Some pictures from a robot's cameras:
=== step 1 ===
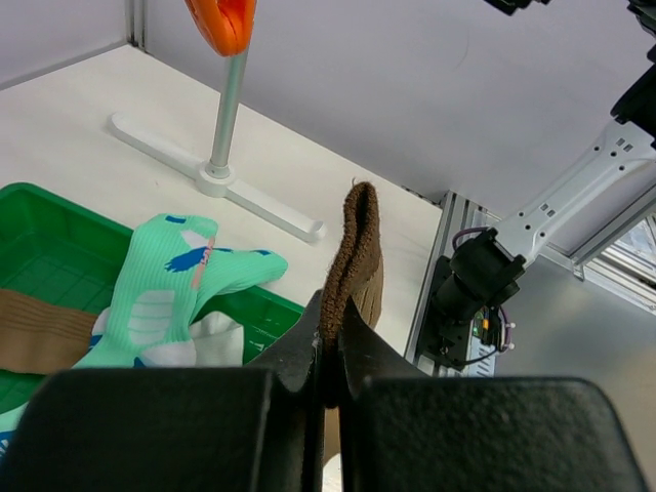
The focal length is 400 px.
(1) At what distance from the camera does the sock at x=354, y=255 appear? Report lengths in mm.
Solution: approximately 117 millimetres
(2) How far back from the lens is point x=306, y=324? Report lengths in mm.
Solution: approximately 108 millimetres
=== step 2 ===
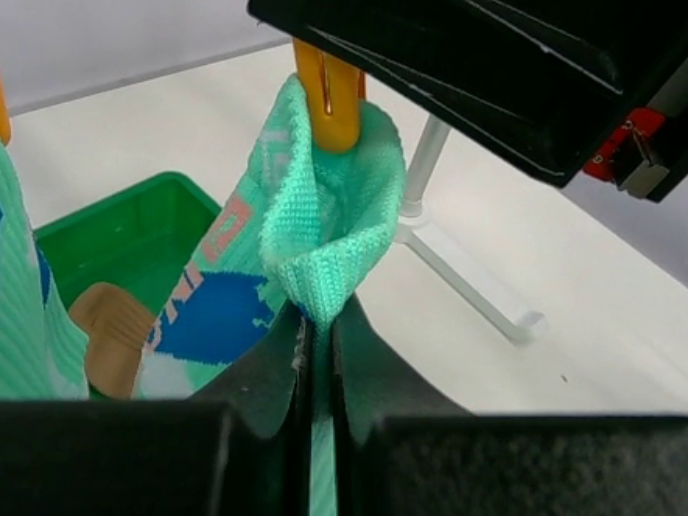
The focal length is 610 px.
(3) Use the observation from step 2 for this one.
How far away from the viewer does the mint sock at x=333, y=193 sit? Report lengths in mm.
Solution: approximately 154 millimetres
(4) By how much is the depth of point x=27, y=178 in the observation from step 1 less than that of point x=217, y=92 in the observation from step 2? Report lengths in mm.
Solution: 233 millimetres
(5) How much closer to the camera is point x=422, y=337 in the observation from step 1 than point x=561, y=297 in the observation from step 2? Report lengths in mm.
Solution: 97 millimetres
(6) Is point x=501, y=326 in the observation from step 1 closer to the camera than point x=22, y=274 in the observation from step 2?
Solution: no
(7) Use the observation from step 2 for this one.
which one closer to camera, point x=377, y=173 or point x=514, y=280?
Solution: point x=377, y=173
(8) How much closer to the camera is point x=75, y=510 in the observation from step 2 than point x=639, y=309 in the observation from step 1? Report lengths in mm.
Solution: 761 millimetres
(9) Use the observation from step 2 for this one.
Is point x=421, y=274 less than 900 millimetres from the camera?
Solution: yes
